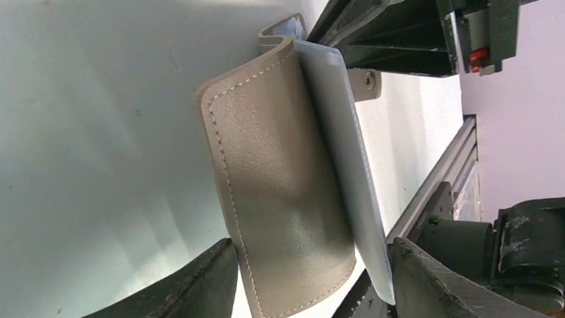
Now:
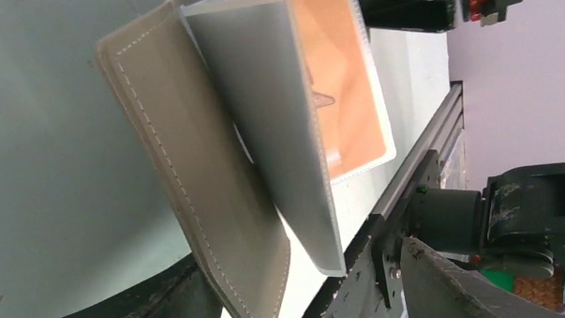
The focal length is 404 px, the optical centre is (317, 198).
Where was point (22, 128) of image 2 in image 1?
[83, 167]
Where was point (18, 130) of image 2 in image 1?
[80, 168]
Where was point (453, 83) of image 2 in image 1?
[467, 116]
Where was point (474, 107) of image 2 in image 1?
[488, 140]
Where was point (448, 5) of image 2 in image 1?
[449, 54]
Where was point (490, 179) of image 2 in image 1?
[501, 211]
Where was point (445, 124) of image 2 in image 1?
[458, 156]
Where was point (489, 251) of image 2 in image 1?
[500, 282]
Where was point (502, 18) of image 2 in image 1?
[499, 69]
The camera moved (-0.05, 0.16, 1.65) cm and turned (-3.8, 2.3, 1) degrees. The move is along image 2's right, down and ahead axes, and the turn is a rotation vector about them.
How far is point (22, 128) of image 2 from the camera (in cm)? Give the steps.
In image 1: (83, 167)
Lens distortion: small
Corrected for the turn = (83, 167) rotated by (3.8, -2.3, -1) degrees = (58, 143)
Parallax in x = 58 − 22 = 36 px
Pixels from centre = 58 − 317 = -259 px
Depth = (focal length × move right − pixels from centre × move ahead) / parallax = (404 × (-0.05) − (-259) × 1.65) / 36 = (-20.2 − (-427.35)) / 36 = 407.15 / 36 = 11.3 cm
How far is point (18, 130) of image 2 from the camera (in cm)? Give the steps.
In image 1: (80, 168)
Lens distortion: small
Corrected for the turn = (80, 168) rotated by (3.8, -2.3, -1) degrees = (55, 144)
Parallax in x = 55 − 18 = 37 px
Pixels from centre = 55 − 317 = -262 px
Depth = (focal length × move right − pixels from centre × move ahead) / parallax = (404 × (-0.05) − (-262) × 1.65) / 37 = (-20.2 − (-432.3)) / 37 = 412.1 / 37 = 11.1 cm
